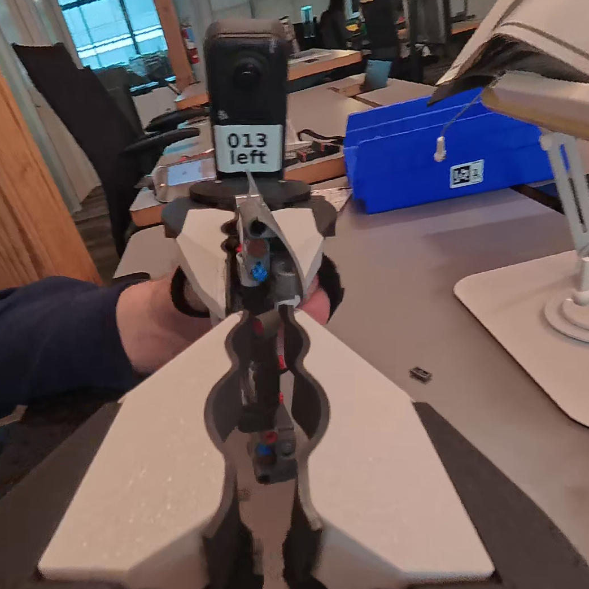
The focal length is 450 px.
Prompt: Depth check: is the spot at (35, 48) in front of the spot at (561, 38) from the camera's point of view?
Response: No

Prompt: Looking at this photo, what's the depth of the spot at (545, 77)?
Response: 0.334 m

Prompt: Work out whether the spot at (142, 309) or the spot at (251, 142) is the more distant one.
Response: The spot at (142, 309)

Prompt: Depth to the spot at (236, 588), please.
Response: 0.233 m

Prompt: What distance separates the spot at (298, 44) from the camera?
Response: 5.246 m

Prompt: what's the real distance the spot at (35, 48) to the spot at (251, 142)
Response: 1.465 m

